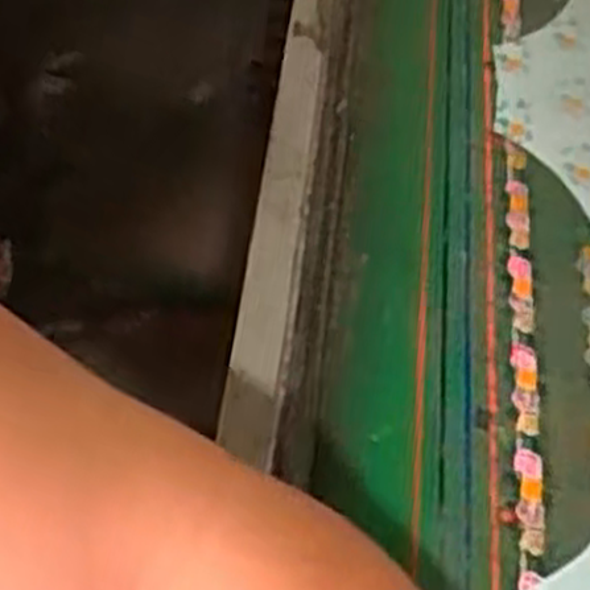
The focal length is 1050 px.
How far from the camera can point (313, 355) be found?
77.5 centimetres

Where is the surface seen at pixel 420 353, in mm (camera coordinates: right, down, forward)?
(83, 37, 699)

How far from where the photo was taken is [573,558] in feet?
2.04

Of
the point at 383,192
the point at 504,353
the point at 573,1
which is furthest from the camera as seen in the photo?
the point at 573,1

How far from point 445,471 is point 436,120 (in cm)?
29.8

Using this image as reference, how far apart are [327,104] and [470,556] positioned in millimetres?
379

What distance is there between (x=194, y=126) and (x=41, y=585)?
63.34 inches

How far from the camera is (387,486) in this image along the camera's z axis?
640mm

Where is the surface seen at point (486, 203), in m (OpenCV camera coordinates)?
(0.143, -0.068, 0.778)

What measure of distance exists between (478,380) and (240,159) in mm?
1260

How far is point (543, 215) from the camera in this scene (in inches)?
29.99

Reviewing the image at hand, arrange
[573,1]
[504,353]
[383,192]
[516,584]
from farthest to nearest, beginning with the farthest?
[573,1] > [383,192] > [504,353] > [516,584]

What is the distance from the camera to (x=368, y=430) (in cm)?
66.4

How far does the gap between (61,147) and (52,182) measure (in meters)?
0.07

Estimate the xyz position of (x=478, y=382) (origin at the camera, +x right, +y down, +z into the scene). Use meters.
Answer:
(0.119, 0.055, 0.689)

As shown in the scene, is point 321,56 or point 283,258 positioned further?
point 321,56

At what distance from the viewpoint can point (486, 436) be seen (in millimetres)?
669

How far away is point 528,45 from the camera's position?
85.8 centimetres

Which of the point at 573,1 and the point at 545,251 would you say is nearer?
the point at 545,251

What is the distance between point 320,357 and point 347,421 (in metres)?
0.09

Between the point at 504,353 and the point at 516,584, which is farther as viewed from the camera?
the point at 504,353

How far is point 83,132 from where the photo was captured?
190.7cm

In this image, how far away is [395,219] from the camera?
782mm
